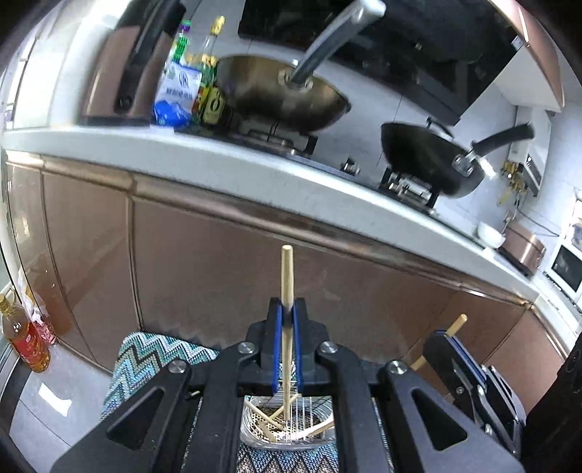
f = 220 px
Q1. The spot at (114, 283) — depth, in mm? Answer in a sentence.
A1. The distance from the camera to the spot at (114, 283) is 303 millimeters.

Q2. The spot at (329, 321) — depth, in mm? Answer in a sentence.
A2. The distance from the camera to the spot at (329, 321) is 345 millimeters.

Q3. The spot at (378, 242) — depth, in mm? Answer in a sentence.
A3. The distance from the camera to the spot at (378, 242) is 275 millimeters.

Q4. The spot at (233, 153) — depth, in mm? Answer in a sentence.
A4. The distance from the camera to the spot at (233, 153) is 220 millimeters.

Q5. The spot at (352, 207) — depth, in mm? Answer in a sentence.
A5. The distance from the camera to the spot at (352, 207) is 247 millimeters.

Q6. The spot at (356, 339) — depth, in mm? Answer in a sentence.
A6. The distance from the camera to the spot at (356, 339) is 374 millimeters.

